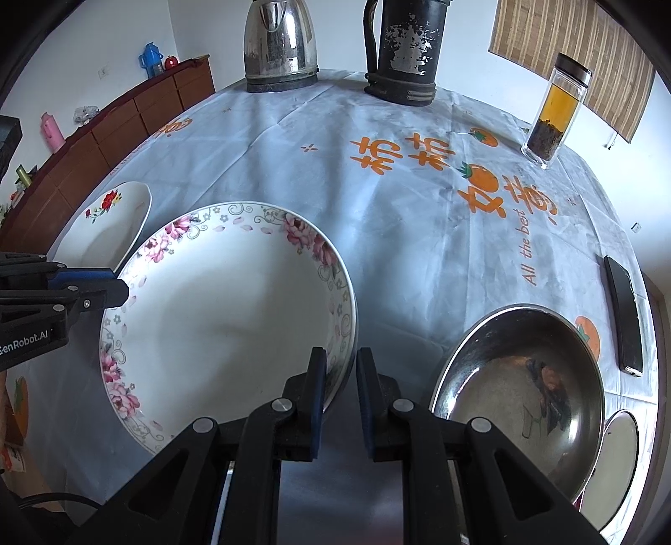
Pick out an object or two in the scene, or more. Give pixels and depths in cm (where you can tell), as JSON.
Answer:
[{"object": "steel kettle", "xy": [278, 45]}, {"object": "steel bowl", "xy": [520, 394], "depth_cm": 12.0}, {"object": "round steel lid", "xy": [612, 452]}, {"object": "glass tea bottle", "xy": [553, 112]}, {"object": "wooden cabinet", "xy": [125, 122]}, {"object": "black thermos jug", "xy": [402, 50]}]

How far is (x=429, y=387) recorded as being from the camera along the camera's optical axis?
0.149 m

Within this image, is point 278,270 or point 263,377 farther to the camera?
point 278,270

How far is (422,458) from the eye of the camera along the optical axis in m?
0.051

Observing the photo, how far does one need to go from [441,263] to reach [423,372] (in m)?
0.089

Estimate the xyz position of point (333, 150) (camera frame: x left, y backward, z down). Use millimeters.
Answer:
(6, -270, -161)

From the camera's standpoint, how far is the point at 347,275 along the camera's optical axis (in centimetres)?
13.7

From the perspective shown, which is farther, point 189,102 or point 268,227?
point 189,102

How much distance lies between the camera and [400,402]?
7.5cm

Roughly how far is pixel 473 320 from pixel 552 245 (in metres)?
0.165

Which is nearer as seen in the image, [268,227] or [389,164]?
[268,227]

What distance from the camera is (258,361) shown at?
14.6 cm

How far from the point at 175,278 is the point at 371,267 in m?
0.150

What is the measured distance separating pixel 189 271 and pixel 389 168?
0.221m

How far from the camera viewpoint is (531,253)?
0.206 meters

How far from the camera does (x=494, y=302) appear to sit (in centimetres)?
17.9

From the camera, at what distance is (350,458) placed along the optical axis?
0.128 m

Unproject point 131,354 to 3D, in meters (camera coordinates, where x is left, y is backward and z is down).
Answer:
(0.144, -0.132, 0.046)
